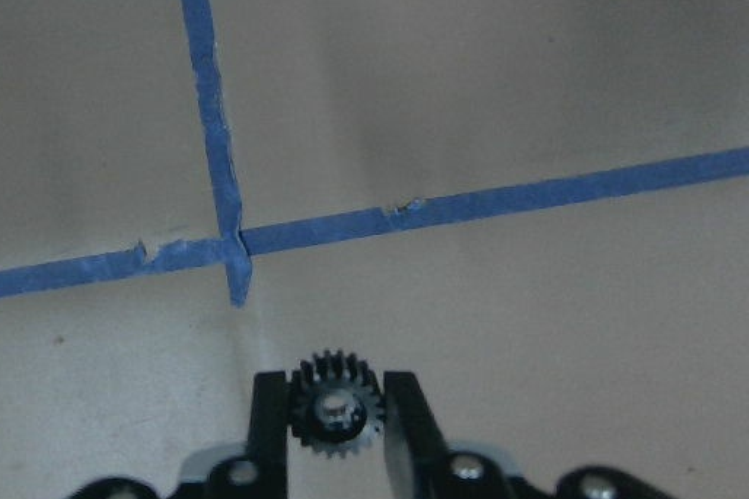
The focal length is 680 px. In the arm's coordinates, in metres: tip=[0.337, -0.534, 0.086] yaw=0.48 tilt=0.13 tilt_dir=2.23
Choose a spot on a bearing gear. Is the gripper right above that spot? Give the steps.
Bearing gear: pixel (335, 400)
Where the gripper would land: (335, 415)
Gap right in the image ≈ 0.000 m
Gap up in the image ≈ 0.003 m
Image right, in the arm's axes = (cos(yaw), sin(yaw)) = (cos(0.48), sin(0.48)) = (0.887, 0.462)
Image up, in the arm's axes = (-sin(yaw), cos(yaw)) = (-0.462, 0.887)
Move = gap right × image right + gap up × image up = 0.000 × (0.887, 0.462) + 0.003 × (-0.462, 0.887) = (-0.001, 0.003) m
New position = tip + move = (0.337, -0.534) + (-0.001, 0.003) = (0.336, -0.531) m
Length of the move = √((-0.001)² + 0.003²) = 0.003 m
Lined up (within 0.02 m)? 0.003 < 0.02, so yes
